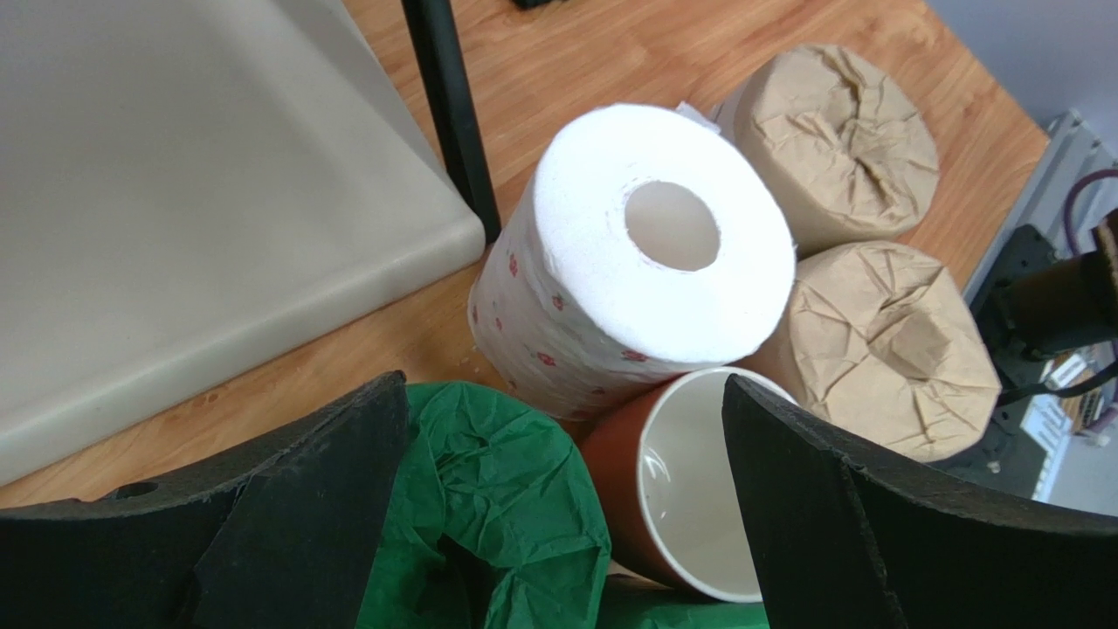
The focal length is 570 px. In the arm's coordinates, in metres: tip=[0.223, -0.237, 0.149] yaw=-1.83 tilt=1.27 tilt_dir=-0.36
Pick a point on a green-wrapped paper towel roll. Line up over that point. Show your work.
Green-wrapped paper towel roll: at (494, 542)
Where the gripper would land: (539, 409)
Error right in the picture ≈ -0.012 m
Error up in the picture ≈ -0.037 m
Picture right, in the arm's axes = (cos(yaw), sin(yaw)) = (cos(-1.83), sin(-1.83)) = (-0.256, -0.967)
Picture up, in the arm's axes = (-sin(yaw), cos(yaw)) = (0.967, -0.256)
Move = error right × picture right + error up × picture up = -0.012 × (-0.256, -0.967) + (-0.037) × (0.967, -0.256) = (-0.033, 0.021) m
Target = tip + move = (0.223, -0.237) + (-0.033, 0.021) = (0.190, -0.216) m
Distance to move = √((-0.033)² + 0.021²) = 0.039 m
Already lined up (within 0.02 m)? 0.039 ≥ 0.02, so no
